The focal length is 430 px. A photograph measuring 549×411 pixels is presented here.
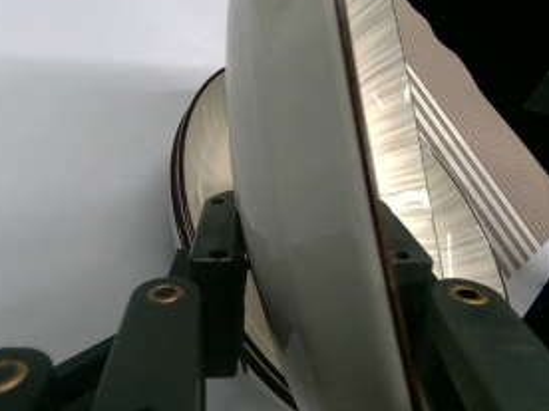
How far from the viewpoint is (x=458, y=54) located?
1.945ft

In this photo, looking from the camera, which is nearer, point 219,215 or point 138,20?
point 219,215

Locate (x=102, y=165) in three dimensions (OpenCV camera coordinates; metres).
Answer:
(-0.071, -0.016, 0.174)

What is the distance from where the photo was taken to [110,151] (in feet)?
0.59

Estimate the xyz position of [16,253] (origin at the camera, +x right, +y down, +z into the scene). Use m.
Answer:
(-0.085, 0.016, 0.137)

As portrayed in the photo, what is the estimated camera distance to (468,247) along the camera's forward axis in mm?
225

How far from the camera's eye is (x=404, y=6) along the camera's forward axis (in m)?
0.54

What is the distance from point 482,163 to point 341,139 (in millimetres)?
394

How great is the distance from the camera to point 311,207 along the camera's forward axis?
0.202 feet

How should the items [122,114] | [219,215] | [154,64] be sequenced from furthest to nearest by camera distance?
[154,64]
[122,114]
[219,215]

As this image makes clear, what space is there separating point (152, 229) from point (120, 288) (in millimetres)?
30

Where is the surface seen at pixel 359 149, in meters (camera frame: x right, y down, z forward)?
(0.011, -0.008, 0.060)

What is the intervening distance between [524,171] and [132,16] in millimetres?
421

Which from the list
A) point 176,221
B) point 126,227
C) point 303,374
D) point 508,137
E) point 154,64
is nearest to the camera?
point 303,374

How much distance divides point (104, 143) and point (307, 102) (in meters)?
0.14

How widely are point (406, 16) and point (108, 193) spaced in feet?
1.54

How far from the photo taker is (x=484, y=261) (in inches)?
8.73

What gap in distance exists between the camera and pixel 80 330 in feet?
0.45

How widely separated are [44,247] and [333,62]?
0.12 metres

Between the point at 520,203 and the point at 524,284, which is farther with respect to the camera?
the point at 520,203

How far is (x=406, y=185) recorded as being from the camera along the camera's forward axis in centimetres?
19.4

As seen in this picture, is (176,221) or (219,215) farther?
(176,221)

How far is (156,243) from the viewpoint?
0.17 meters
